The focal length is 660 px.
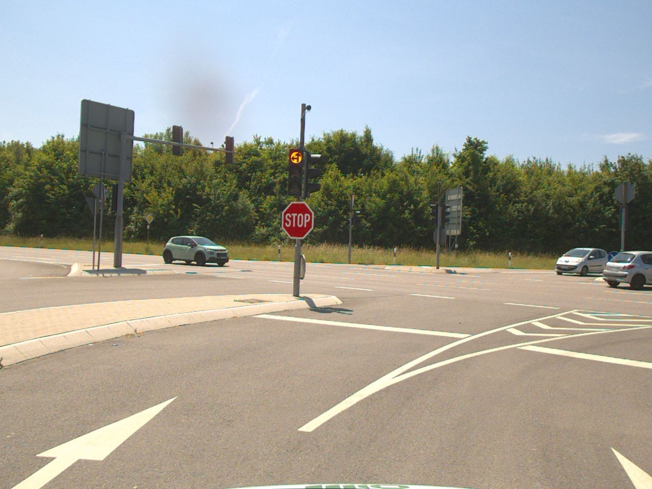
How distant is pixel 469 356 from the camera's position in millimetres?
9228

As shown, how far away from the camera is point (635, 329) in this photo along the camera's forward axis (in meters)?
13.5

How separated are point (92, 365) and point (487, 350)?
18.3ft

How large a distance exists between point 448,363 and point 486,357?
2.85 feet

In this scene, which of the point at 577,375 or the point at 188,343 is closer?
the point at 577,375

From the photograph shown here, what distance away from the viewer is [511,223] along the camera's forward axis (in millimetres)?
61379

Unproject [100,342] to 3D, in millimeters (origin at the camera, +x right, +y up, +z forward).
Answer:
(-3243, -1346, 9429)

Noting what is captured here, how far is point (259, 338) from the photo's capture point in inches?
407

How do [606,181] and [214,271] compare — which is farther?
[606,181]

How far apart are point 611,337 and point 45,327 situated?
9.70 meters

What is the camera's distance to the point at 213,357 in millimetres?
8612

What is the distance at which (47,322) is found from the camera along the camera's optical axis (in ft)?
33.8

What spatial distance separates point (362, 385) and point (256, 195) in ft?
192

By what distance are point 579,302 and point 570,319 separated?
194 inches

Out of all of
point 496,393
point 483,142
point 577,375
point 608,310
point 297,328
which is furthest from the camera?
point 483,142

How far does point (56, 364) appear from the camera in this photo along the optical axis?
7.85 meters

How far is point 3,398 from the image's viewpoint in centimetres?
621

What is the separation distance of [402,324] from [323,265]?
24.8 metres

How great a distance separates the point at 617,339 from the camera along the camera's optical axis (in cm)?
1179

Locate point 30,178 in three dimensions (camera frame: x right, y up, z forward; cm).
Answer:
(-2864, 613, 6355)

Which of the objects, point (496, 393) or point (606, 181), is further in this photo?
point (606, 181)

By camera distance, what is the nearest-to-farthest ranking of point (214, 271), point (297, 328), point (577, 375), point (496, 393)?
point (496, 393) → point (577, 375) → point (297, 328) → point (214, 271)

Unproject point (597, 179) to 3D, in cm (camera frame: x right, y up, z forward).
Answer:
(2632, 603, 6401)
